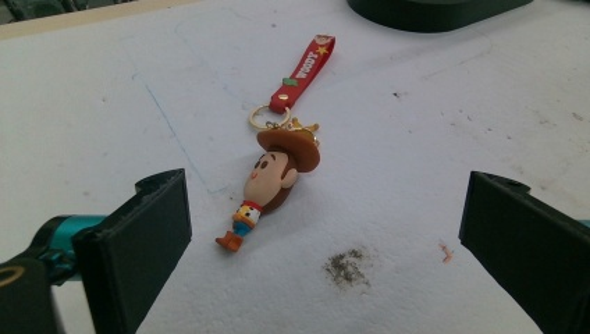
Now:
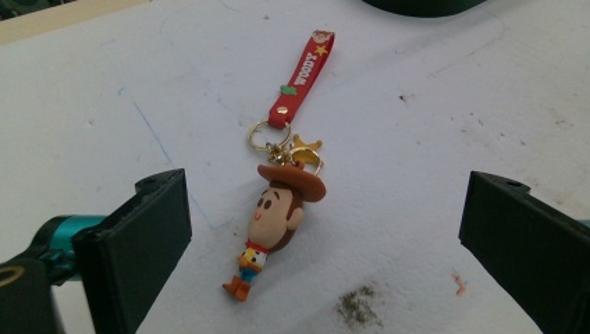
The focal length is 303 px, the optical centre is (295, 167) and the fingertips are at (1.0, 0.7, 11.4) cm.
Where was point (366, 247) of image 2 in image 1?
[357, 216]
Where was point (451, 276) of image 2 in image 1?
[438, 245]
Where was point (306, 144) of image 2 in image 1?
[304, 126]
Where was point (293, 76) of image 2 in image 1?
[295, 70]
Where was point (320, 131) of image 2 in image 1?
[318, 117]
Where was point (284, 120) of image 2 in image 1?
[285, 105]
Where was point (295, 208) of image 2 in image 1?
[290, 168]
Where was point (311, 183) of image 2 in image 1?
[306, 148]
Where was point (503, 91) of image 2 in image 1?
[490, 94]
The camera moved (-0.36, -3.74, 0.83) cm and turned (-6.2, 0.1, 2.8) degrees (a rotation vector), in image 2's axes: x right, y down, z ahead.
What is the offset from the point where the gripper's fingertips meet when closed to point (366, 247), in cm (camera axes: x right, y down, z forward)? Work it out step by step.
Same point in image 1: (357, 216)
Lens distortion: small
Corrected for the turn = (357, 216) rotated by (6.2, -0.1, -2.8) degrees = (357, 180)
Shift in y = 180 - 247 = -67 px
Pixels from centre = 180 - 167 = 13 px
Depth = (focal length * move down - pixels from centre * move ahead) / shift = (303 * (-3.74) - 13 * 0.83) / (-67) = (-1133.22 - 10.79) / (-67) = -1144.01 / (-67) = 17.1 cm
Right of the camera = (x - centre x) * depth / focal length = (366 - 295) * 17.1 / 303 = 4.0 cm
Down from the camera = (y - centre y) * depth / focal length = (247 - 167) * 17.1 / 303 = 4.5 cm
From the fingertips = (right, down, depth) - fingertips = (4.0, 4.5, 17.1) - (1.0, 0.7, 11.4) = (3.0, 3.8, 5.7) cm
Is that point where the fingertips would close? no
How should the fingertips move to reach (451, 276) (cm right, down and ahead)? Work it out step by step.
Same point in image 1: (438, 245)
Lens distortion: small
Corrected for the turn = (438, 245) rotated by (6.2, -0.1, -2.8) degrees = (437, 204)
Shift in y = 204 - 276 = -72 px
Pixels from centre = 204 - 167 = 37 px
Depth = (focal length * move down - pixels from centre * move ahead) / shift = (303 * (-3.74) - 37 * 0.83) / (-72) = (-1133.22 - 30.71) / (-72) = -1163.93 / (-72) = 16.2 cm
Right of the camera = (x - centre x) * depth / focal length = (451 - 295) * 16.2 / 303 = 8.3 cm
Down from the camera = (y - centre y) * depth / focal length = (276 - 167) * 16.2 / 303 = 5.8 cm
From the fingertips = (right, down, depth) - fingertips = (8.3, 5.8, 16.2) - (1.0, 0.7, 11.4) = (7.3, 5.1, 4.8) cm
Is that point where the fingertips would close? no
